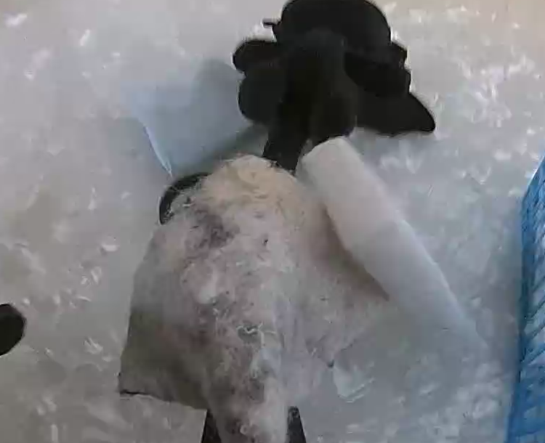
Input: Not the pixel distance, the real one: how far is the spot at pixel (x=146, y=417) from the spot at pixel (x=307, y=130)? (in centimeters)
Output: 15.5 cm
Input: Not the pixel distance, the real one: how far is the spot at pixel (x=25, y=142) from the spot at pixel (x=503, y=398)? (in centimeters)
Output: 31.8 cm
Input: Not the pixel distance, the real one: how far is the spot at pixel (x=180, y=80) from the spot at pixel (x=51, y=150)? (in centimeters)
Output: 9.5 cm
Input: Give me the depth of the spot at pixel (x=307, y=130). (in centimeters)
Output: 21.6 cm
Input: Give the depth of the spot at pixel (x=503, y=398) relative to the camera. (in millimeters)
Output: 179 mm
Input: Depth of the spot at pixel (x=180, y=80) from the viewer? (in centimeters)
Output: 28.2 cm
